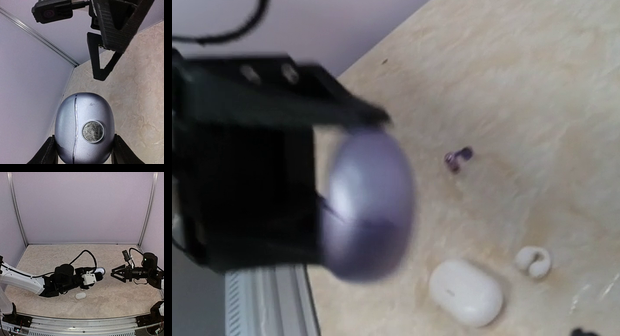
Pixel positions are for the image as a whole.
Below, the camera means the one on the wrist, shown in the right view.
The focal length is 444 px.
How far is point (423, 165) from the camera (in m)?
0.48
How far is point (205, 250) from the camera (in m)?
0.19
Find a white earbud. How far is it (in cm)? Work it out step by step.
Position in the image: (534, 261)
Edge pixels: (520, 250), (549, 271)
Apparent size = sqrt((549 - 520)^2 + (271 - 250)^2) = 36 px
Actual size ≈ 2.6 cm
Depth = focal length * actual size / apparent size = 444 * 2.6 / 36 = 32.1 cm
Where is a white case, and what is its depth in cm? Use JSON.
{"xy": [466, 292], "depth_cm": 31.1}
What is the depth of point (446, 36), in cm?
66.0
